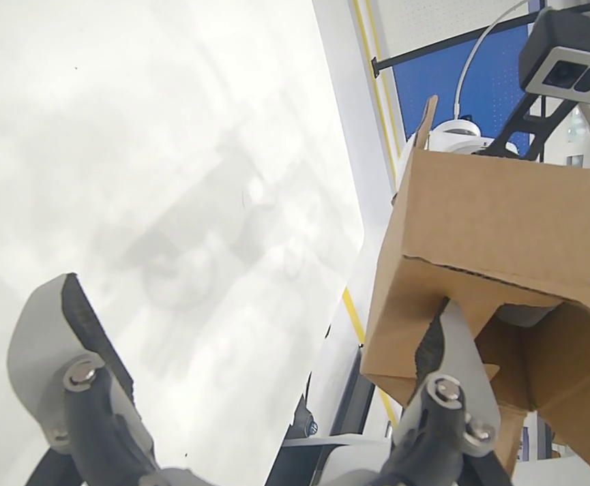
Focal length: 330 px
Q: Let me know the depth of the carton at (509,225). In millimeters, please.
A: 123
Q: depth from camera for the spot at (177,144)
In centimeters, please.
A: 29.2
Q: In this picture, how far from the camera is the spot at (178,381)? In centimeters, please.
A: 27.6
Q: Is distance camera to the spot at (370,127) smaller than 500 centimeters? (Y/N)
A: Y
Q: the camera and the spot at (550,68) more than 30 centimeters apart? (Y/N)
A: N
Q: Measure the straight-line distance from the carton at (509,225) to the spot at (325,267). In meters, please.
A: 0.447
